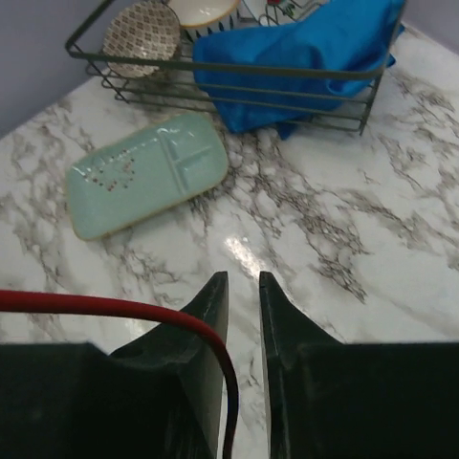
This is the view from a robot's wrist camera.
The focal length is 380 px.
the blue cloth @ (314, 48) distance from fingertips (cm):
33
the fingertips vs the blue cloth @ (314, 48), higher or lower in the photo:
lower
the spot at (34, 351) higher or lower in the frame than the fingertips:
lower
